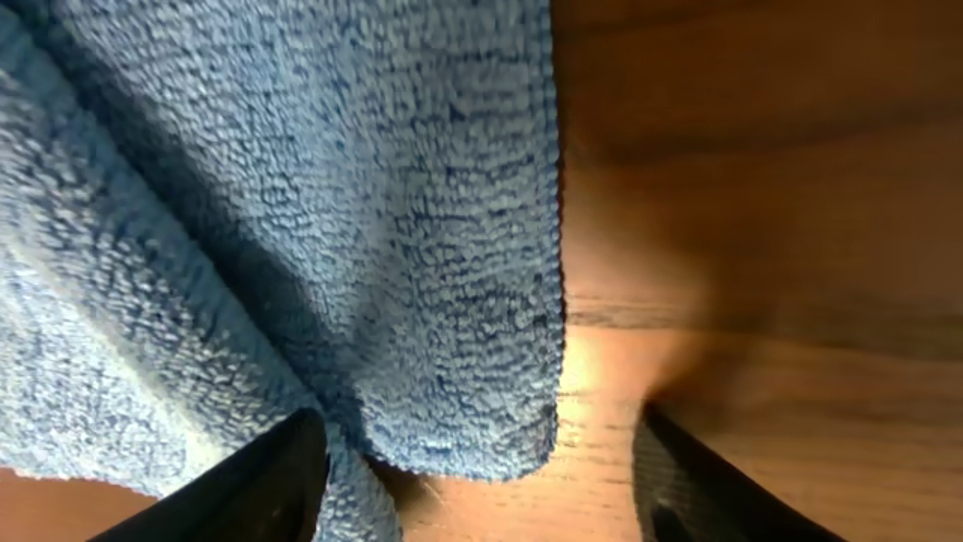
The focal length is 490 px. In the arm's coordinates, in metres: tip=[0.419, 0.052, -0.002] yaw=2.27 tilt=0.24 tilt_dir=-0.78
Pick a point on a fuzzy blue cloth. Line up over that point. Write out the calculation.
Fuzzy blue cloth: at (279, 220)
Going straight down, the gripper lands at: (481, 432)
Gap right in the picture ≈ -0.037 m
Gap up in the picture ≈ 0.043 m
Picture right, in the arm's axes = (cos(yaw), sin(yaw)) = (cos(2.27), sin(2.27)) = (-0.644, 0.765)
Picture up, in the arm's axes = (-sin(yaw), cos(yaw)) = (-0.765, -0.644)
Move = gap right × picture right + gap up × picture up = -0.037 × (-0.644, 0.765) + 0.043 × (-0.765, -0.644) = (-0.009, -0.056) m
Target = tip + move = (0.419, 0.052) + (-0.009, -0.056) = (0.410, -0.004) m
Distance to move = √((-0.009)² + (-0.056)²) = 0.057 m
Lined up to begin with (within 0.02 m)? 0.057 ≥ 0.02, so no
